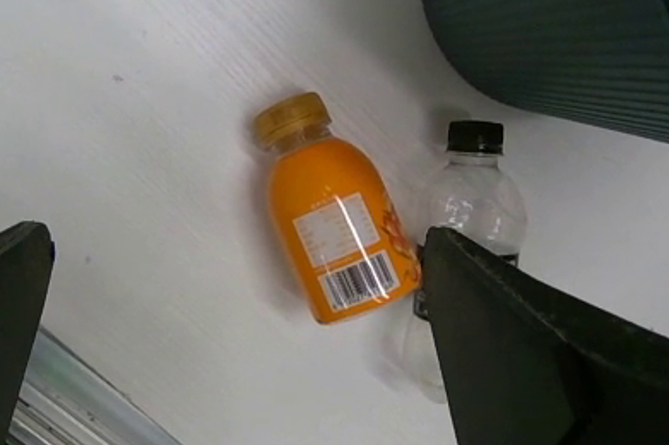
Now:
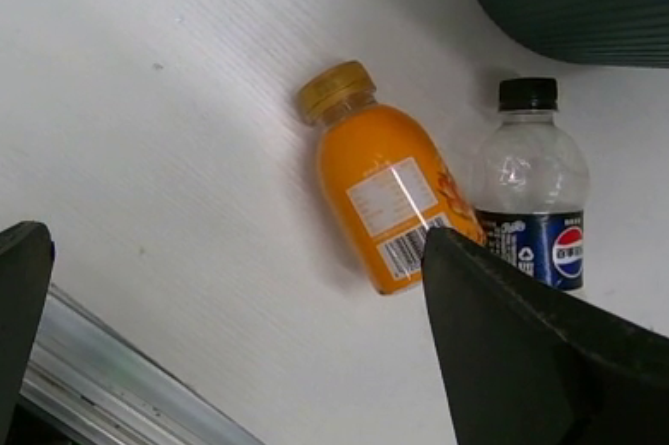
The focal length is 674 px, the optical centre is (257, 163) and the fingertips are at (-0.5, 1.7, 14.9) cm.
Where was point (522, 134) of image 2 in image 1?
[467, 175]
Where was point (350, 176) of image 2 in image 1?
[298, 206]
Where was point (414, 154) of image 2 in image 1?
[362, 191]
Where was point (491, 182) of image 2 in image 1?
[435, 218]
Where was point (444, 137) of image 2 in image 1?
[392, 170]
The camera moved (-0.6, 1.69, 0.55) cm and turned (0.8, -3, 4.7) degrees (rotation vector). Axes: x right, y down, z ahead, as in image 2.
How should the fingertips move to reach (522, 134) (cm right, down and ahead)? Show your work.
Match in image 1: (467, 175)
Lens distortion: small
Corrected for the turn = (467, 175) rotated by (-0.8, 3, -4.7) degrees = (507, 166)
Disparity in y = 166 - 134 = 32 px
Pixels from centre = 166 - 163 = 3 px
Depth = (focal length · move down - pixels from centre · move ahead) / disparity = (674 · 1.69 - 3 · 0.55) / 32 = (1139.06 - 1.65) / 32 = 1137.41 / 32 = 35.5 cm
Right of the camera = (x - centre x) · depth / focal length = (522 - 257) · 35.5 / 674 = 14.0 cm
Down from the camera = (y - centre y) · depth / focal length = (134 - 163) · 35.5 / 674 = -1.5 cm
Offset = (right, down, depth) - fingertips = (14.0, -1.5, 35.5) - (-0.5, 1.7, 14.9) = (14.5, -3.2, 20.6) cm
Is that point where the fingertips would close? no
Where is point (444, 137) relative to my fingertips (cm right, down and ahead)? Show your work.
Match in image 1: (392, 170)
Lens distortion: small
Corrected for the turn = (392, 170) rotated by (-0.8, 3, -4.7) degrees = (430, 167)
Disparity in y = 167 - 137 = 30 px
Pixels from centre = 167 - 163 = 4 px
Depth = (focal length · move down - pixels from centre · move ahead) / disparity = (674 · 1.69 - 4 · 0.55) / 30 = (1139.06 - 2.2) / 30 = 1136.86 / 30 = 37.9 cm
Right of the camera = (x - centre x) · depth / focal length = (444 - 257) · 37.9 / 674 = 10.5 cm
Down from the camera = (y - centre y) · depth / focal length = (137 - 163) · 37.9 / 674 = -1.5 cm
Offset = (right, down, depth) - fingertips = (10.5, -1.5, 37.9) - (-0.5, 1.7, 14.9) = (11.0, -3.2, 23.0) cm
Is that point where the fingertips would close? no
